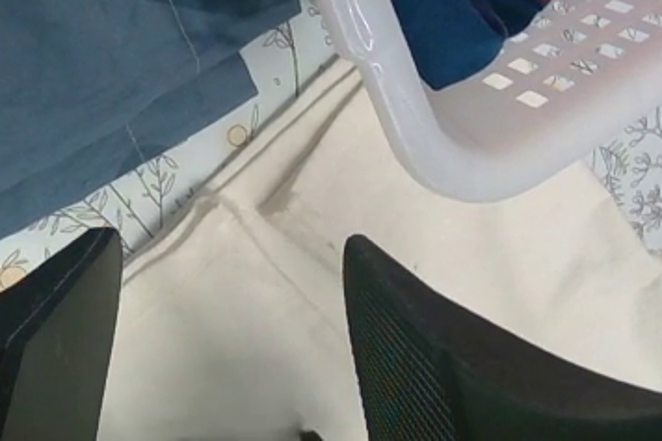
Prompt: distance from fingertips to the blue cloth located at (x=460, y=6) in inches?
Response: I'd put it at 4.2 inches.

